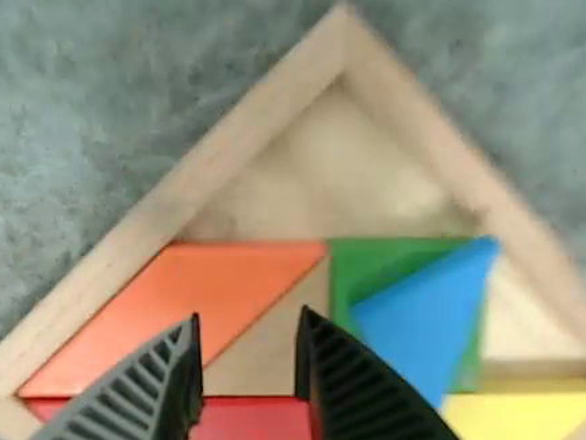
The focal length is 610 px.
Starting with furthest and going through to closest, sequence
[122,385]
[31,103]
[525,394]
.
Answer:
[525,394], [31,103], [122,385]

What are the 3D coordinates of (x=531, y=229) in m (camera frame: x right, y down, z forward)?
(0.052, 0.002, 0.140)

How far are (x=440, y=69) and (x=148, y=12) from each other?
2.47 inches

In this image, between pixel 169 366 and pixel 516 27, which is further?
pixel 516 27

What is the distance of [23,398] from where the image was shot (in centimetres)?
13.0

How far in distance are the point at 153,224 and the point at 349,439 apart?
0.201ft

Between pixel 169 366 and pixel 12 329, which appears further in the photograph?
pixel 12 329

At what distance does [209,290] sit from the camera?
130 millimetres

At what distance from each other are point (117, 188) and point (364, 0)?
0.214 ft

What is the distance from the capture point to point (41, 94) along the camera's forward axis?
0.126 metres

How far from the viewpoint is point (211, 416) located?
0.133 m

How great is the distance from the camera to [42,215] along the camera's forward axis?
13.0 centimetres

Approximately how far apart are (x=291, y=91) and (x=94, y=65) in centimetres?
4.1

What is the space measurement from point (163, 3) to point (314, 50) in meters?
0.032

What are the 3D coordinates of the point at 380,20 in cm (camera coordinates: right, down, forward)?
(1.8, -4.2, 13.3)

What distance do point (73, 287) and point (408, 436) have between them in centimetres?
7.4

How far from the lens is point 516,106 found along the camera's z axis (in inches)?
5.55

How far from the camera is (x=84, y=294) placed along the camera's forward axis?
127mm

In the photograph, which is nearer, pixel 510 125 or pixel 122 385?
pixel 122 385

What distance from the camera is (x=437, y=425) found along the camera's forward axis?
0.306ft

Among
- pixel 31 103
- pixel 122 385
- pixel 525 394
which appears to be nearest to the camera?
pixel 122 385

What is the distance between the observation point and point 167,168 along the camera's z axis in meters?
0.132

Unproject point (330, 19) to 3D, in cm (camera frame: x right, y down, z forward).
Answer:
(0.7, -4.0, 12.6)
